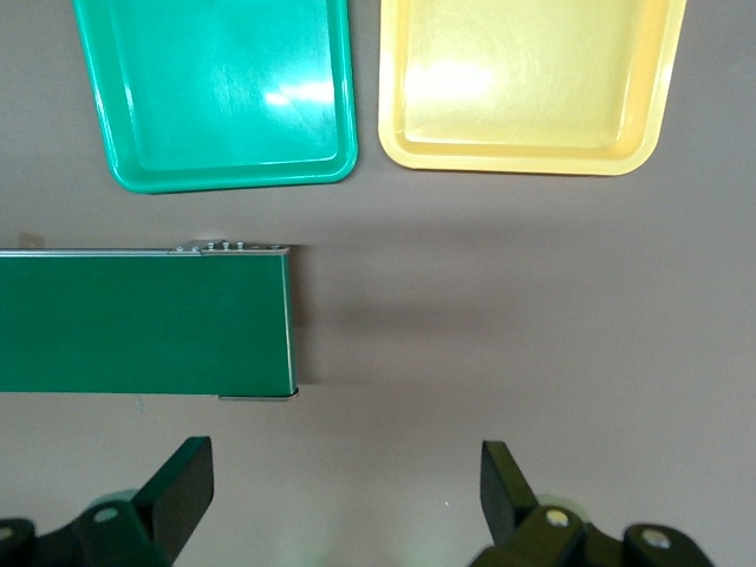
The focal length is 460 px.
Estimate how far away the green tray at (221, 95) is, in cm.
44.9
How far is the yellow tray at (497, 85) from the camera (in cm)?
42.3
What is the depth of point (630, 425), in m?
0.545
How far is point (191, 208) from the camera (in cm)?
49.2
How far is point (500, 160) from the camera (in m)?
0.442
